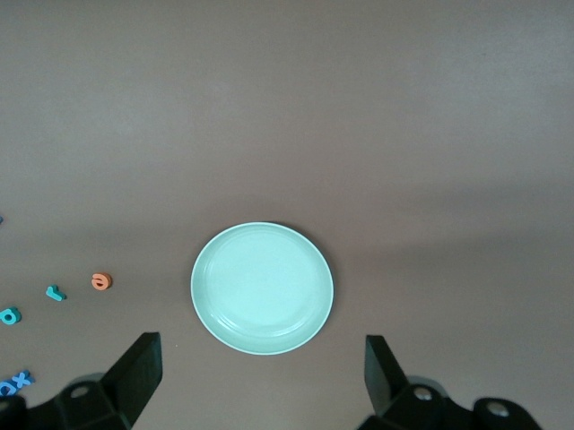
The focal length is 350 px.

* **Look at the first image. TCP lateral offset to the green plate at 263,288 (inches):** left by 0.9
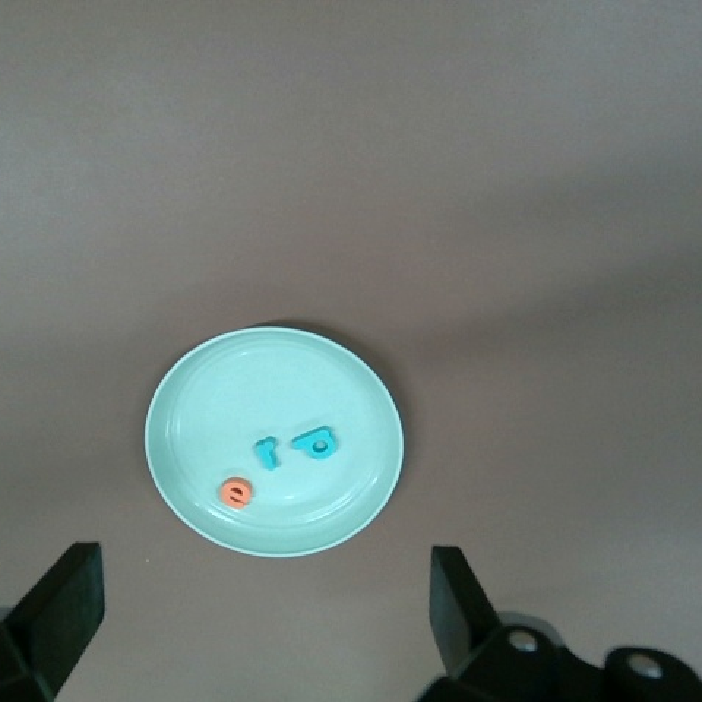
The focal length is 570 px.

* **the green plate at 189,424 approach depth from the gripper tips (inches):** 11.3
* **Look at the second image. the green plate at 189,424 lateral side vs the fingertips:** left
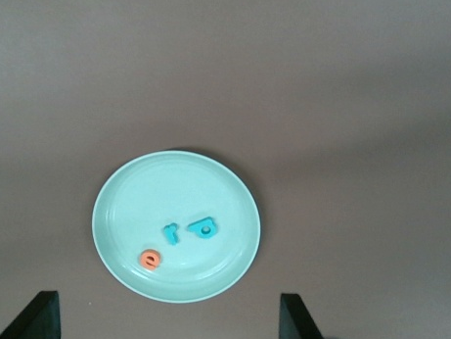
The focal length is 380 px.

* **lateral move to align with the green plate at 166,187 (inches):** left by 0.9
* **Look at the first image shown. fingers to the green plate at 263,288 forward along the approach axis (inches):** 13.0
